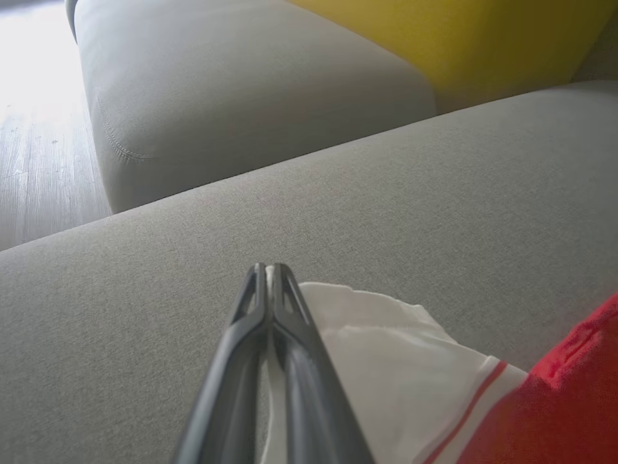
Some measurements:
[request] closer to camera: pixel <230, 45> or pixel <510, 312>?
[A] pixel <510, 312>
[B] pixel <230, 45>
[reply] A
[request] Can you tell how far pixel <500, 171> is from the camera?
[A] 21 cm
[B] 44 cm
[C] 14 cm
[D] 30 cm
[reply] D
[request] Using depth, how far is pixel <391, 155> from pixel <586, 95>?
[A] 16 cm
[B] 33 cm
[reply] B
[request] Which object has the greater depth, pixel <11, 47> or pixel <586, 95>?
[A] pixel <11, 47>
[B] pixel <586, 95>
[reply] A
